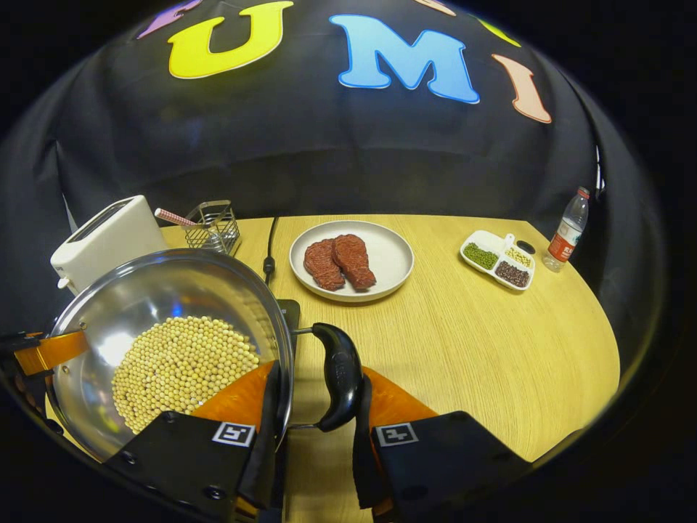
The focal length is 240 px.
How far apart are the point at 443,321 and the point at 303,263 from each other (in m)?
0.243

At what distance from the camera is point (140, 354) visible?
0.147m

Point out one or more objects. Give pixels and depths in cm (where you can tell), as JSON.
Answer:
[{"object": "plate", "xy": [392, 254], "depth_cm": 42.4}, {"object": "pot", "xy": [138, 305], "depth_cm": 17.7}, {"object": "bottle", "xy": [565, 232]}]

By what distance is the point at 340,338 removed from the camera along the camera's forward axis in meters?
0.126

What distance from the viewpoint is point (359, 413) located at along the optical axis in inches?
3.16

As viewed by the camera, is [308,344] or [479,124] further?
[479,124]

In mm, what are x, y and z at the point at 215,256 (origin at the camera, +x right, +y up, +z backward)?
(-115, 5, -180)

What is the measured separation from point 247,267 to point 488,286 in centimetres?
39.2

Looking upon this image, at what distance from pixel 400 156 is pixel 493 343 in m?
0.482

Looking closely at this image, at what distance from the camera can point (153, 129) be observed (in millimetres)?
340

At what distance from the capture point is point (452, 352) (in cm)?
26.5

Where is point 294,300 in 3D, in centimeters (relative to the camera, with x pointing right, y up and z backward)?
(-7.6, -6.3, -31.9)

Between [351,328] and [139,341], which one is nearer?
[139,341]

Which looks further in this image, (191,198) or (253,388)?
(191,198)

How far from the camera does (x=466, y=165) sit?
515 mm

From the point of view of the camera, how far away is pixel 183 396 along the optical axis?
126 mm

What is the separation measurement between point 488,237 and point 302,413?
1.732 feet

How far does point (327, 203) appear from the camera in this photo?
57.6 centimetres
